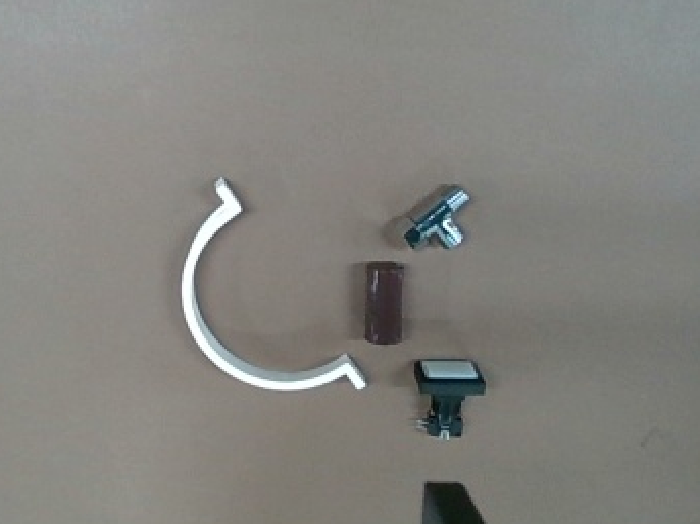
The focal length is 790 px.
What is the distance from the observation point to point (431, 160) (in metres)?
0.626

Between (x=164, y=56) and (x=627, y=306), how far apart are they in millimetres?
418

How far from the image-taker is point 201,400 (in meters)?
0.651

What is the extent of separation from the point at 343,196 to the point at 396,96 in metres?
0.087

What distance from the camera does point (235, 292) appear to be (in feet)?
2.078

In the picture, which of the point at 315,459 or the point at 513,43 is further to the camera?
the point at 315,459

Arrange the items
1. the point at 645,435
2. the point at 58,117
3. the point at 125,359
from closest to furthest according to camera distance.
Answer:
the point at 58,117 → the point at 125,359 → the point at 645,435

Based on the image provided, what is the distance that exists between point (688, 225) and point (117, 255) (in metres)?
0.452

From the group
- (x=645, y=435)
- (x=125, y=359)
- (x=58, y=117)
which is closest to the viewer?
(x=58, y=117)

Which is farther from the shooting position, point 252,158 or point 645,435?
point 645,435

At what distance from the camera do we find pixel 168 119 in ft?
1.961

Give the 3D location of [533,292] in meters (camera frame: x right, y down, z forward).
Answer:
(0.144, 0.024, 0.659)

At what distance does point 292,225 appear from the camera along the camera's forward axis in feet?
2.055

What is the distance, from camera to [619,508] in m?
0.710

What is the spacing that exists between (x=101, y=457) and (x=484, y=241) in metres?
0.364

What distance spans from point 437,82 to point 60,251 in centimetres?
32.5

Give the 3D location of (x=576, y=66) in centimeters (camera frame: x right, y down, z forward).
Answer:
(16.9, -14.9, 62.2)

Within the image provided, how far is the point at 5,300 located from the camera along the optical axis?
61.5cm

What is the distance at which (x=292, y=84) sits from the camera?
0.602m

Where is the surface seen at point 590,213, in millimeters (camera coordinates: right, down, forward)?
(186, -39, 650)

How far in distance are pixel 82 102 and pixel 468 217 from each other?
31.5 centimetres

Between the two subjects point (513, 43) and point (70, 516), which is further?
point (70, 516)

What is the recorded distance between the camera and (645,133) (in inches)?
25.19
